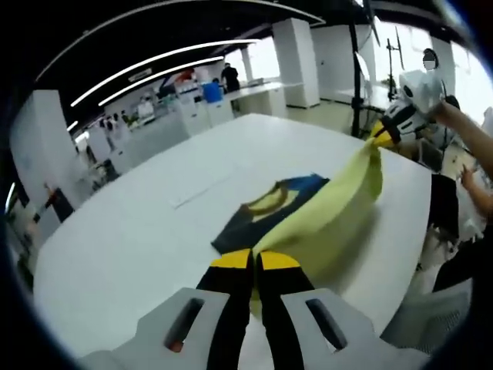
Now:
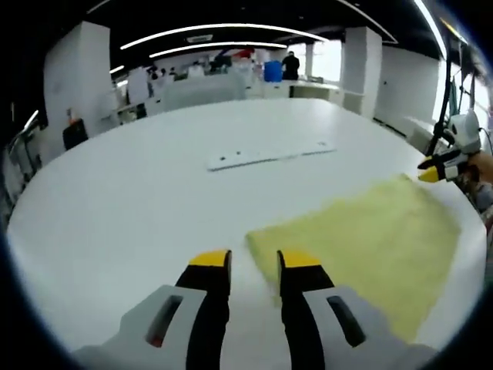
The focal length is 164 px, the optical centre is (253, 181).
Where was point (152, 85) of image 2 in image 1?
[111, 139]
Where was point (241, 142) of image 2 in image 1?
[188, 184]
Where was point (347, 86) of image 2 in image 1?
[285, 80]
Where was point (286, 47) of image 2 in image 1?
[223, 58]
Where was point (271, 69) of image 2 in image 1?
[210, 91]
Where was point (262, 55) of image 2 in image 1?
[201, 73]
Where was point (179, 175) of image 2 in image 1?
[159, 216]
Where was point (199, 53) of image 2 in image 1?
[143, 88]
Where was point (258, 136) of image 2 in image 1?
[198, 175]
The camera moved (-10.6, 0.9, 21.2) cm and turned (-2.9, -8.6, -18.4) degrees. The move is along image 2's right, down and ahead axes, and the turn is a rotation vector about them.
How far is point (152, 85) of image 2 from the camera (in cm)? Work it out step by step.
Same point in image 1: (111, 139)
Lens distortion: too large to triangulate
Estimated depth ≈ 154.0 cm
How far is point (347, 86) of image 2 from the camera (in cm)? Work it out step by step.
Same point in image 1: (285, 80)
Lens distortion: too large to triangulate
Estimated depth ≈ 305.5 cm
